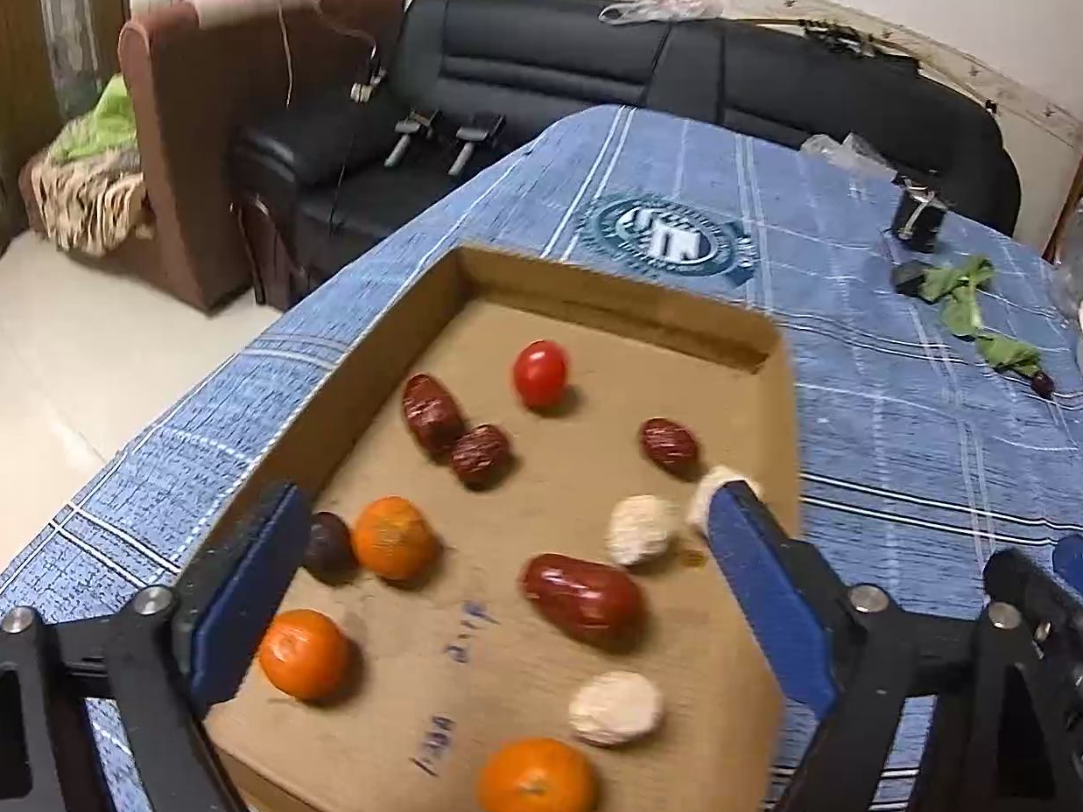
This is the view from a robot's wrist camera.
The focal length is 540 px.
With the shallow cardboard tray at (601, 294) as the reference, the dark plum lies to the left in the picture.
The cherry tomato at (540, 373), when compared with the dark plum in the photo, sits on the right.
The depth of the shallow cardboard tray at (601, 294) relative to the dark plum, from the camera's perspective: farther.
